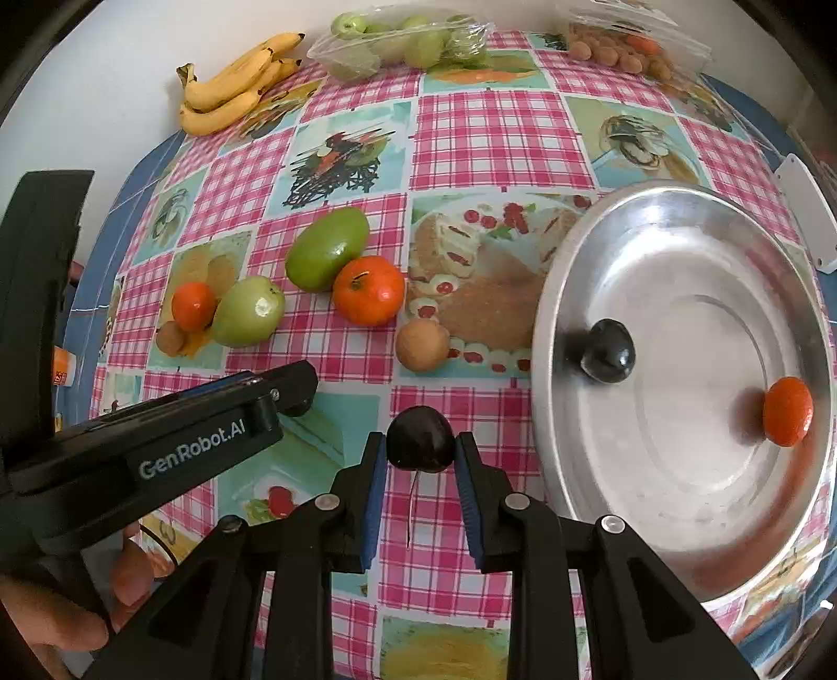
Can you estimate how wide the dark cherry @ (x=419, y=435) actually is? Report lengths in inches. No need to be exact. 1 inch.
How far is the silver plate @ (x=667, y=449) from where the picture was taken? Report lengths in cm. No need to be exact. 12 centimetres.
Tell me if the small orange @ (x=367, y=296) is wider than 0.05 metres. No.
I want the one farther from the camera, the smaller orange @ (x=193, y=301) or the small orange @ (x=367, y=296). The smaller orange.
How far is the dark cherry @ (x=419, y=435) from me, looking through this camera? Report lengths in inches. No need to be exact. 5 inches.
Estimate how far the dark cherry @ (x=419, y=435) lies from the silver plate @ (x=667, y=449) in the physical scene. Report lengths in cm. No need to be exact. 13 centimetres.
